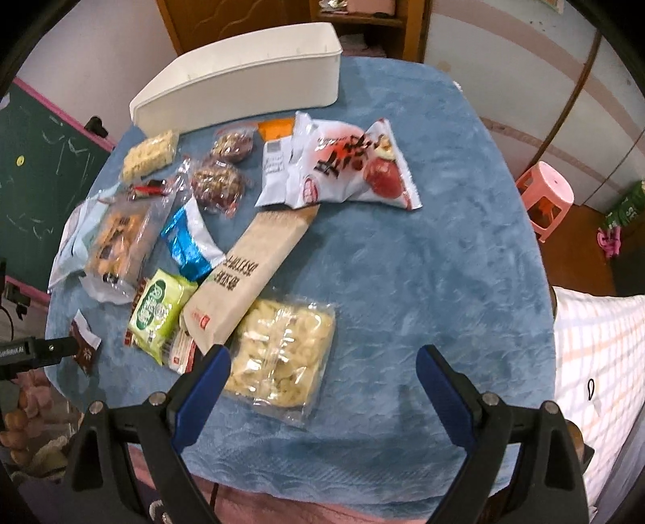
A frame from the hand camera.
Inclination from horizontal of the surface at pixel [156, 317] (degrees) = 8
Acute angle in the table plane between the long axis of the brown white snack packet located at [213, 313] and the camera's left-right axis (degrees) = 58
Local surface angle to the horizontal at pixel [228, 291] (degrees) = 26
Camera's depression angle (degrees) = 66
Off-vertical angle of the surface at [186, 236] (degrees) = 89
